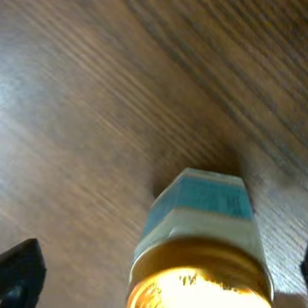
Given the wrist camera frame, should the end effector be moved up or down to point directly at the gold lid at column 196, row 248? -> Up
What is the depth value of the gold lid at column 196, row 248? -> 6.9 cm
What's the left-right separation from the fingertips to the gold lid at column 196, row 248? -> Right: 0.6 cm
